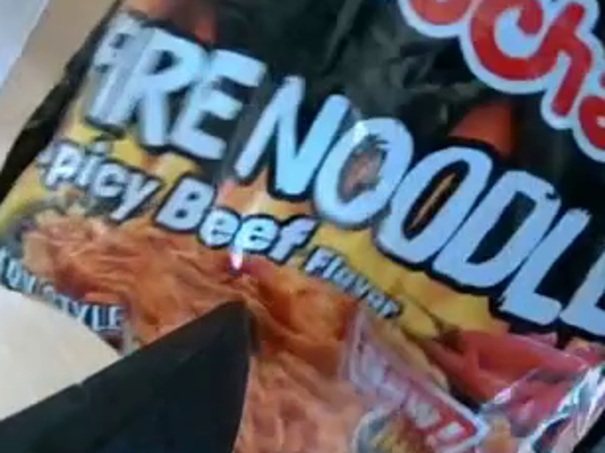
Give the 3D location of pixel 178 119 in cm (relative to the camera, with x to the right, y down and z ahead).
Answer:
(-1.8, -1.6, 9.9)

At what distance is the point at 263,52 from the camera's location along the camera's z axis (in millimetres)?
93

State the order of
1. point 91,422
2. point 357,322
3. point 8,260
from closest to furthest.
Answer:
1. point 91,422
2. point 357,322
3. point 8,260

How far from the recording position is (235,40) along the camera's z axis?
9.4cm

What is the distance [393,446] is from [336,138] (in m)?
0.048

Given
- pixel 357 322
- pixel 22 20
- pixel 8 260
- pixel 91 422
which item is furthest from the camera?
pixel 22 20

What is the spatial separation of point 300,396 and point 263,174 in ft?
0.121

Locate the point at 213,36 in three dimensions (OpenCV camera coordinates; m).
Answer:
(-0.013, -0.028, 0.095)

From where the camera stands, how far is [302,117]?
92 millimetres

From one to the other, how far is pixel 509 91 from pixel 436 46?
12 millimetres

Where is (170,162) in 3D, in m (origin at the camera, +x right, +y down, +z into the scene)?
(-0.020, -0.010, 0.101)

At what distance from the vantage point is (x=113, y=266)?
0.110 metres

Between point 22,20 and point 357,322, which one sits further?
point 22,20

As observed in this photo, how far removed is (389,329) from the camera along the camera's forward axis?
0.094 meters

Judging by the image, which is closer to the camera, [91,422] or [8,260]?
[91,422]

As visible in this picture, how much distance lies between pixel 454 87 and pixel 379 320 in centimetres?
3.5

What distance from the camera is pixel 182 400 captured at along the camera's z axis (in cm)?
8.0

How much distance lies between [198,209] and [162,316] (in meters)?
0.021

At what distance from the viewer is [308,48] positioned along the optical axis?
90 millimetres

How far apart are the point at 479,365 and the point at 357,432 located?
0.024 m

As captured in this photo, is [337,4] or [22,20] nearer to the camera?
[337,4]

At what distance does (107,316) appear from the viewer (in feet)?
0.377

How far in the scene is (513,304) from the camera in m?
0.087
